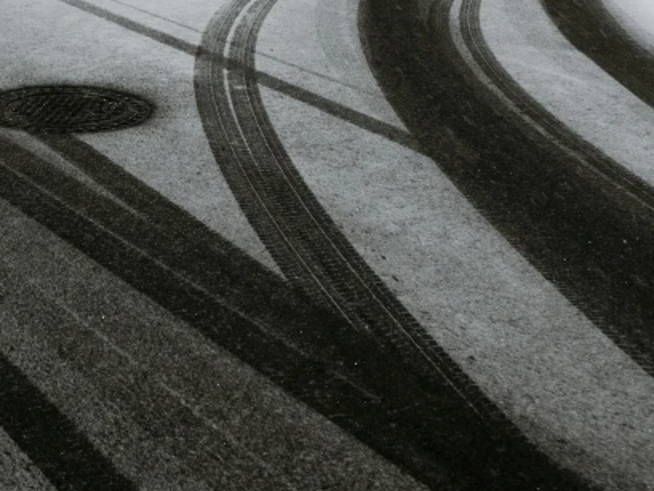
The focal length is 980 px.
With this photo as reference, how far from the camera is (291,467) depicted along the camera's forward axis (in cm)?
296

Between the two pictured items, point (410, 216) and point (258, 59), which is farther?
point (258, 59)

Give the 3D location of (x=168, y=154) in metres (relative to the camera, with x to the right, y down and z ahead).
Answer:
(-0.88, -0.51, 5.41)

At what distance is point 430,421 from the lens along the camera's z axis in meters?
3.25

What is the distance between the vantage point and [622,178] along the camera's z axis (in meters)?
5.63

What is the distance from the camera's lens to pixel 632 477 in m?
3.11

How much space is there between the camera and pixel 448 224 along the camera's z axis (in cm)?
483

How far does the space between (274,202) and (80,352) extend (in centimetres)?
168

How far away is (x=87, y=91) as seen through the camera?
635cm

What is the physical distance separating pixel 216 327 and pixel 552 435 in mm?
1266

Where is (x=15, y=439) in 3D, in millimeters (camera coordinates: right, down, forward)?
(-969, 602, 2961)

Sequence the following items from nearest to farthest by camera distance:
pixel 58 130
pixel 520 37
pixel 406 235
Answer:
1. pixel 406 235
2. pixel 58 130
3. pixel 520 37

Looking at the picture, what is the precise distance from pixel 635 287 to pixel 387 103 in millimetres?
2705

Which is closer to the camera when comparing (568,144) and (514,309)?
(514,309)

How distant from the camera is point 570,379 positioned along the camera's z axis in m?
3.62

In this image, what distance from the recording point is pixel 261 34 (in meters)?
8.17

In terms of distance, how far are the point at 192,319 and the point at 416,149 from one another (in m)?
2.47

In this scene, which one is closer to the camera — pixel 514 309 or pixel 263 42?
pixel 514 309

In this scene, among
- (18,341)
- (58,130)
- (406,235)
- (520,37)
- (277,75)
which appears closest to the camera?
(18,341)

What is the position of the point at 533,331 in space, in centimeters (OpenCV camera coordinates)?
(80, 34, 393)

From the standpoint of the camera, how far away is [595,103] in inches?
276

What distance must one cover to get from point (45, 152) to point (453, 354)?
2689 mm

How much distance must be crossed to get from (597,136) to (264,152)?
2.15 m
